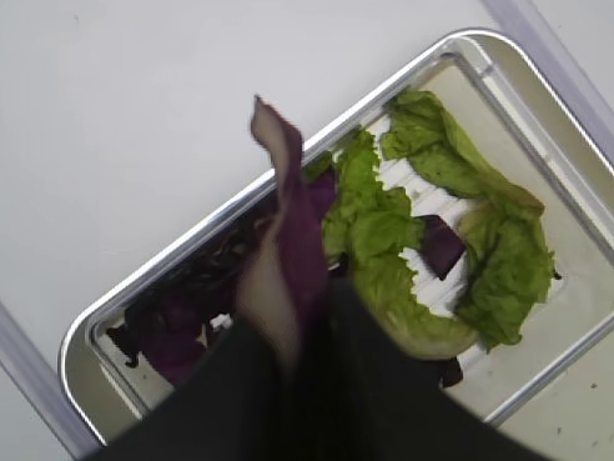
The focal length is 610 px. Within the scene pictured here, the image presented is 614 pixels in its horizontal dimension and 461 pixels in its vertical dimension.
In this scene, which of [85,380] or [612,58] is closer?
[85,380]

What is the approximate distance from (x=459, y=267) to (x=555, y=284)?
4.8 cm

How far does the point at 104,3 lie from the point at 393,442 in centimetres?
27.5

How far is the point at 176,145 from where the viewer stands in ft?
0.948

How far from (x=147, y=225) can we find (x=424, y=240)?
0.131m

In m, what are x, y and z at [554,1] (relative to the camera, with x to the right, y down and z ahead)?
(0.124, -0.115, 0.303)

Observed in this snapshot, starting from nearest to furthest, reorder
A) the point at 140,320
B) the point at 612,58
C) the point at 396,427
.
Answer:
1. the point at 396,427
2. the point at 140,320
3. the point at 612,58

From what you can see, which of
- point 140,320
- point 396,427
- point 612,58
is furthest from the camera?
point 612,58

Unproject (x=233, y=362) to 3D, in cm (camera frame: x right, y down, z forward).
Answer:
(-1.0, 1.8, 8.6)

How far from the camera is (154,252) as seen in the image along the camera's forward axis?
0.290 metres

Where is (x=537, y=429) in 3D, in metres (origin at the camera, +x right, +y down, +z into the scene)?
(0.110, 0.095, 0.306)

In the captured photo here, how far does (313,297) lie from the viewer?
106mm

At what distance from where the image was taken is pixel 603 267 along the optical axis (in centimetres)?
30.1

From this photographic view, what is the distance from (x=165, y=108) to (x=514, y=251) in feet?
0.578

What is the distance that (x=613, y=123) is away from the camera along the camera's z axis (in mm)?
307

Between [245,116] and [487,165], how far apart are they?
11.6cm

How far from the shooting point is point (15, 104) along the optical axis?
11.13 inches

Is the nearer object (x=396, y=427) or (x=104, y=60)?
(x=396, y=427)

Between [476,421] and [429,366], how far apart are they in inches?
8.89

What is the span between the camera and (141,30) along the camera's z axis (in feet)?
0.938

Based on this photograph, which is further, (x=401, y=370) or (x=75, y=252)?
(x=75, y=252)

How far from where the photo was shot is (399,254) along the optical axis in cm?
29.2

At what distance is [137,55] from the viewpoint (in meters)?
0.286
